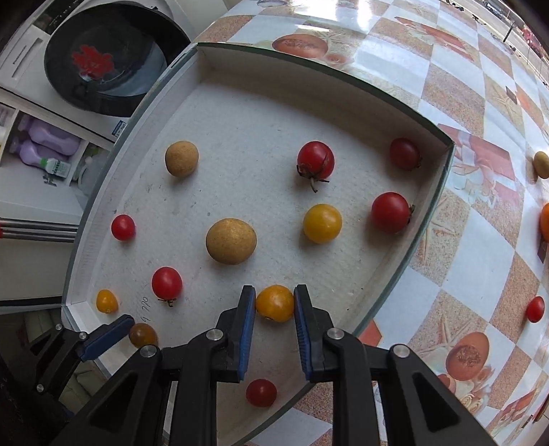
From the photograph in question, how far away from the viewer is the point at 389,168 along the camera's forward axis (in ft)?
0.411

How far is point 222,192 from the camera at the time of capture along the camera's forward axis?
0.144m

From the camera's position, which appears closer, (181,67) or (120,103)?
(181,67)

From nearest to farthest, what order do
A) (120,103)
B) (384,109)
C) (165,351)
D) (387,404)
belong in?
1. (387,404)
2. (165,351)
3. (384,109)
4. (120,103)

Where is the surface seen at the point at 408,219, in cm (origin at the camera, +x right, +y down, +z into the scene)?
(7.4, -0.3, 10.6)

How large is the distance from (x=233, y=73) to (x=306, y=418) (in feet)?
0.940

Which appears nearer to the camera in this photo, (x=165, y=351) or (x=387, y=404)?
(x=387, y=404)

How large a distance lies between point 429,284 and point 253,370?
0.130 meters

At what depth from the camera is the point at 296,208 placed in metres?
0.133

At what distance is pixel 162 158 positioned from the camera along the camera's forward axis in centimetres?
16.2

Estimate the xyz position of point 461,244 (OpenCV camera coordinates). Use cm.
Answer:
(12.9, 1.2, 11.0)

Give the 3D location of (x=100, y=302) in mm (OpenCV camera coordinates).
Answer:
(-153, 67, 139)

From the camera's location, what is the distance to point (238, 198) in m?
0.141

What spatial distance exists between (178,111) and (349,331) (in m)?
0.211

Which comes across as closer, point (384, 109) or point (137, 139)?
point (384, 109)

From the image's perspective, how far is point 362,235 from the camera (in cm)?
12.4

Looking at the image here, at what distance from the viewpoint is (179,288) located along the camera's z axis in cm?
13.2

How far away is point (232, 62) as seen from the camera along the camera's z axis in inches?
5.75

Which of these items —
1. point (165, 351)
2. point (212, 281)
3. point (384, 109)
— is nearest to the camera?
point (165, 351)

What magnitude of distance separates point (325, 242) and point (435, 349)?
4.47 inches

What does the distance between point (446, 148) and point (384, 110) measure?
0.146 feet

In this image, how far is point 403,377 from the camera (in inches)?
1.93

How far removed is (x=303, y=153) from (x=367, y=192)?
46mm
